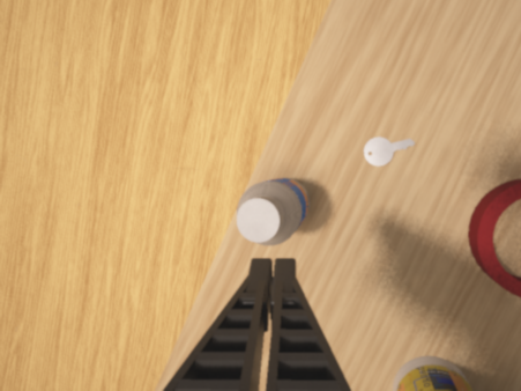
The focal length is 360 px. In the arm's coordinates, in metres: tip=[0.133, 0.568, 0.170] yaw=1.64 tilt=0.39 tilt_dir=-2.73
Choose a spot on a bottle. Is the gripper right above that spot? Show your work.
Bottle: pixel (272, 211)
Spot straight below the gripper: (314, 210)
Error right in the image ≈ -0.020 m
Error up in the image ≈ 0.013 m
Image right, in the arm's axes = (cos(yaw), sin(yaw)) = (cos(1.64), sin(1.64)) = (-0.069, 0.998)
Image up, in the arm's axes = (-sin(yaw), cos(yaw)) = (-0.998, -0.069)
Move = error right * image right + error up * image up = -0.020 * (-0.069, 0.998) + 0.013 * (-0.998, -0.069) = (-0.012, -0.021) m
Target = tip + move = (0.133, 0.568) + (-0.012, -0.021) = (0.121, 0.547) m
Distance to move = sqrt((-0.012)^2 + (-0.021)^2) = 0.024 m
Lined up (within 0.02 m)? 0.024 >= 0.02, so no
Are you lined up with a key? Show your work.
Key: pixel (384, 149)
Spot straight below the gripper: (314, 210)
Error right in the image ≈ 0.064 m
Error up in the image ≈ 0.058 m
Image right, in the arm's axes = (cos(yaw), sin(yaw)) = (cos(1.64), sin(1.64)) = (-0.069, 0.998)
Image up, in the arm's axes = (-sin(yaw), cos(yaw)) = (-0.998, -0.069)
Move = error right * image right + error up * image up = 0.064 * (-0.069, 0.998) + 0.058 * (-0.998, -0.069) = (-0.062, 0.060) m
Target = tip + move = (0.133, 0.568) + (-0.062, 0.060) = (0.071, 0.628) m
Distance to move = sqrt((-0.062)^2 + 0.060^2) = 0.086 m
Lined up (within 0.02 m)? 0.086 >= 0.02, so no
